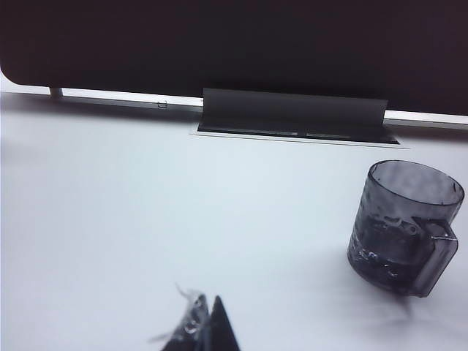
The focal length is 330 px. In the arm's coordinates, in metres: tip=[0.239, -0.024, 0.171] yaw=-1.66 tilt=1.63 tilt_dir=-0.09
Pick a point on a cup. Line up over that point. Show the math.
Cup: pixel (406, 226)
Spot straight below the gripper: below the image
Error right in the image ≈ 0.146 m
Error up in the image ≈ 0.158 m
Image right, in the arm's axes = (cos(yaw), sin(yaw)) = (cos(-1.66), sin(-1.66)) = (-0.089, -0.996)
Image up, in the arm's axes = (-sin(yaw), cos(yaw)) = (0.996, -0.089)
Move = error right · image right + error up · image up = 0.146 · (-0.089, -0.996) + 0.158 · (0.996, -0.089) = (0.144, -0.159) m
Target = tip + move = (0.239, -0.024) + (0.144, -0.159) = (0.383, -0.183) m
Length of the move = √(0.144² + (-0.159)²) = 0.215 m
Lined up to begin with (within 0.02 m)? 0.215 ≥ 0.02, so no
